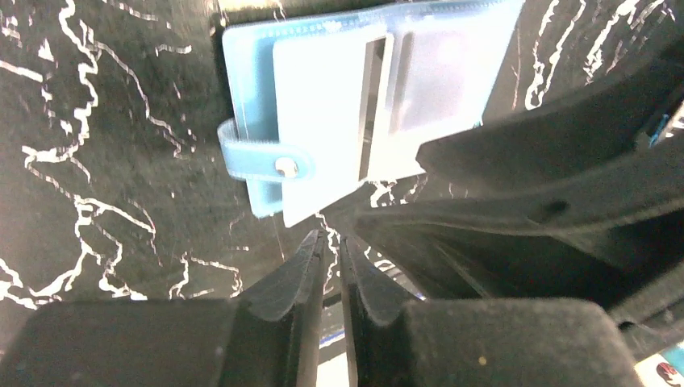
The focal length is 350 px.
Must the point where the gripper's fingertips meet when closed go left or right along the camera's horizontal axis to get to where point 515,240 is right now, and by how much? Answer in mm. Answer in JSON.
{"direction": "right", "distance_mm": 56}

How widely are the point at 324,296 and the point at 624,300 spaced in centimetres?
25.8

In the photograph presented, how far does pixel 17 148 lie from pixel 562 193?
188 mm

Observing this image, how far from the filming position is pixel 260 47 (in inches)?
5.49

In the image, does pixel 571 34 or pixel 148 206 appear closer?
pixel 148 206

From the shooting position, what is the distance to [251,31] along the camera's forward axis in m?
0.135

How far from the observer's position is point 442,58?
0.178m

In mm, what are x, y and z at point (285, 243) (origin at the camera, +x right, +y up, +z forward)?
(-34, -32, 242)

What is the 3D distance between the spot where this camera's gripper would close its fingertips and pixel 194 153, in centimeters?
7.8

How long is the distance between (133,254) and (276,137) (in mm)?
108

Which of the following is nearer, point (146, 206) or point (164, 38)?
point (164, 38)

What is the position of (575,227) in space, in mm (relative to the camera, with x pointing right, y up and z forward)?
(55, -7, 79)

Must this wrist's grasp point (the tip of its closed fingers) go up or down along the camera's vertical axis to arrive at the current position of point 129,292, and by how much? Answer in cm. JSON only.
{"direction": "down", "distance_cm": 4.0}

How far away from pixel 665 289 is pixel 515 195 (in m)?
0.039

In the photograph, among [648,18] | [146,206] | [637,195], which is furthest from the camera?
[648,18]

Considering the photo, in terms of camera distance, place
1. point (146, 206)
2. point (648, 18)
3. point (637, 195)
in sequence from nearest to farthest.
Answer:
1. point (637, 195)
2. point (146, 206)
3. point (648, 18)

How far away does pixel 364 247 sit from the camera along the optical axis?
28.9 cm

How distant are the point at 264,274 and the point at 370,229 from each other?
0.139m

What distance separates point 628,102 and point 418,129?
9.9 cm

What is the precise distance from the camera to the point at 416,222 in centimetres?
12.4

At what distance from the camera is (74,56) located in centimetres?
12.2

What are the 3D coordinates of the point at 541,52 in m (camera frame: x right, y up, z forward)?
(0.133, 0.094, 0.223)

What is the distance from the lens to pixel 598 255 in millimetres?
84

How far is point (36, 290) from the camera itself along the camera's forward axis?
18.1cm

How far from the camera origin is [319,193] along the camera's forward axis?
19.9 centimetres

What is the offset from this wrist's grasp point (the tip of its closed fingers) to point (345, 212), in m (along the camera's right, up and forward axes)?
(0.009, 0.007, 0.098)

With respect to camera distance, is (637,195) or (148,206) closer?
(637,195)
